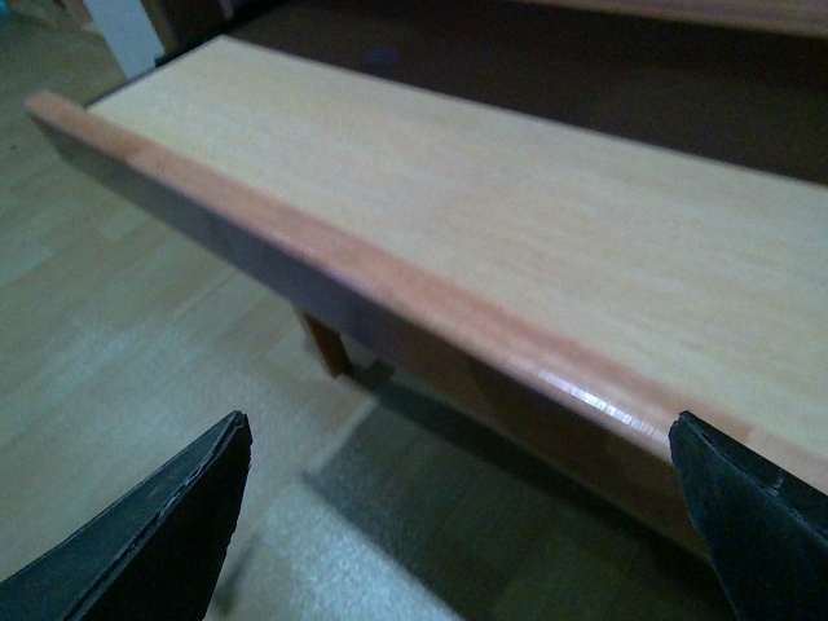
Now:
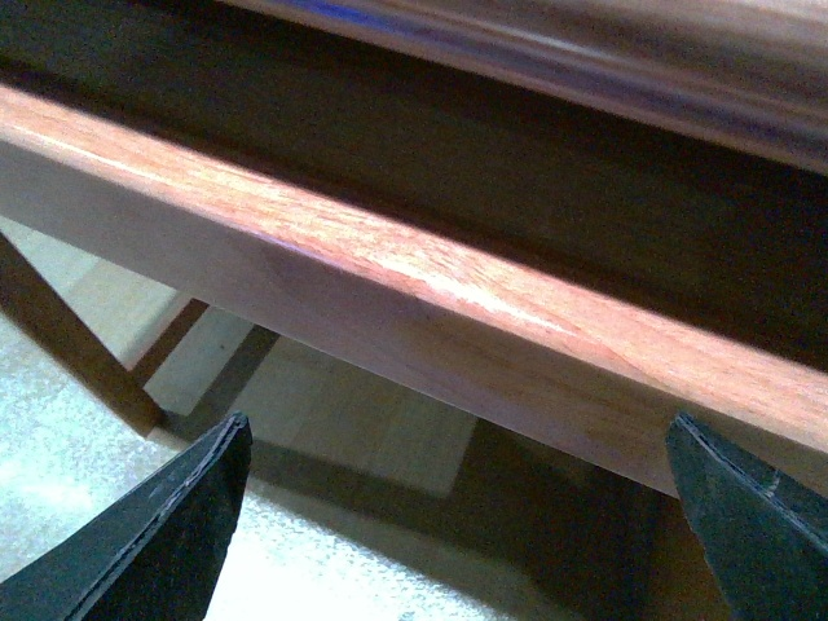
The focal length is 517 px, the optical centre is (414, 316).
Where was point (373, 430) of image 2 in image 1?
hidden
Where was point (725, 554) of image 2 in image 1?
on the gripper
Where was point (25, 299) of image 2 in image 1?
hidden
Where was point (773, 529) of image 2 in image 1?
on the gripper
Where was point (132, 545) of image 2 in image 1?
on the gripper
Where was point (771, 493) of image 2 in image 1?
on the gripper
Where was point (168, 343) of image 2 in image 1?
hidden
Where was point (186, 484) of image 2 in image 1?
on the gripper
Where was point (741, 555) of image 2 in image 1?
on the gripper
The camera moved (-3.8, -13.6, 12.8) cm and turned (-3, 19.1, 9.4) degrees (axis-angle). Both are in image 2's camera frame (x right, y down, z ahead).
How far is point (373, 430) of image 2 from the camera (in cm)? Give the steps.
In image 1: hidden, so can't triangulate
Estimated depth ≈ 79.5 cm
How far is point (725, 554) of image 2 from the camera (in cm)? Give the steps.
In image 1: it moves with the camera, so can't triangulate
Estimated depth ≈ 8.6 cm
